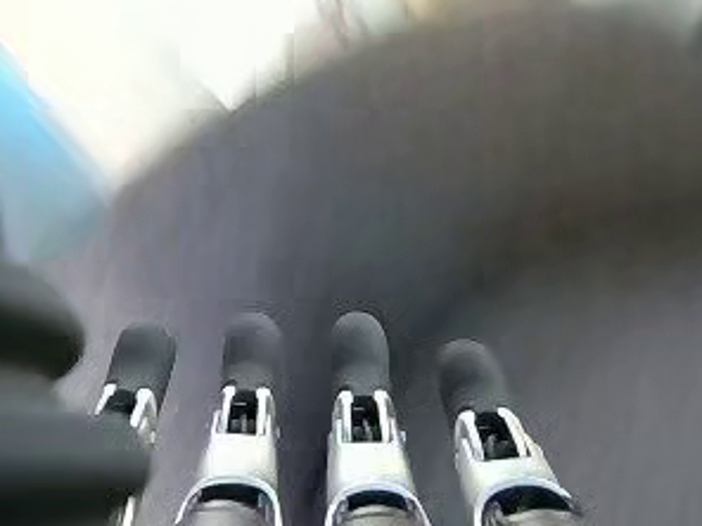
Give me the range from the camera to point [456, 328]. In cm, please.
About 87.7 centimeters.

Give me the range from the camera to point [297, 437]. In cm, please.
About 82.0 centimeters.

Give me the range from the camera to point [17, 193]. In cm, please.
About 84.8 centimeters.

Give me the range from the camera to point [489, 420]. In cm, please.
About 13.4 centimeters.

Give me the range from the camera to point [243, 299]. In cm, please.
About 84.6 centimeters.

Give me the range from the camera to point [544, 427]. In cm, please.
About 64.7 centimeters.

